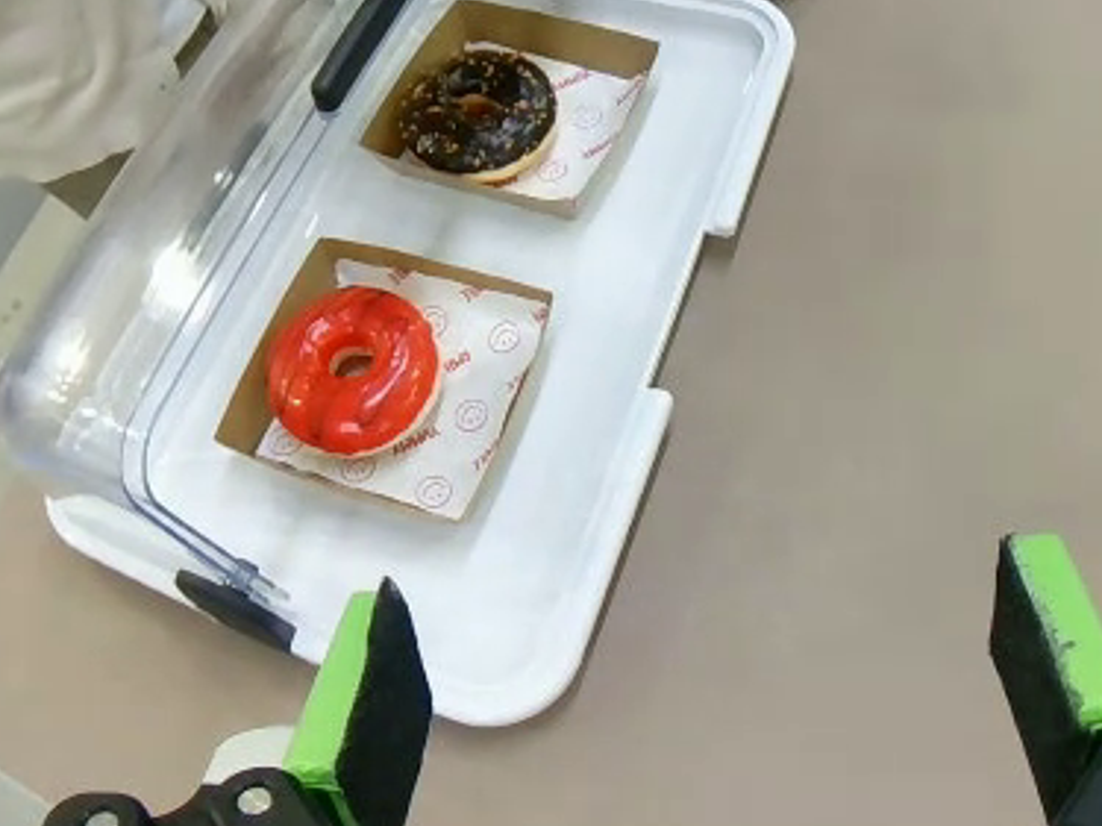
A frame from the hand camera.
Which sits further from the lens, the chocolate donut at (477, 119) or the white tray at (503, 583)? The chocolate donut.
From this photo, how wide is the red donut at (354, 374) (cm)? 8.8 centimetres.
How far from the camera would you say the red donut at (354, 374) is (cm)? 53.0 centimetres.
